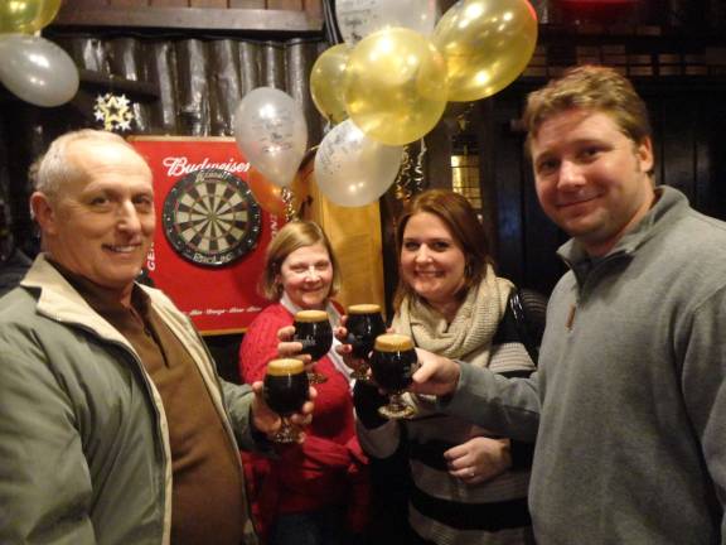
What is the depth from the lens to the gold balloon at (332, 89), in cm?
257.6
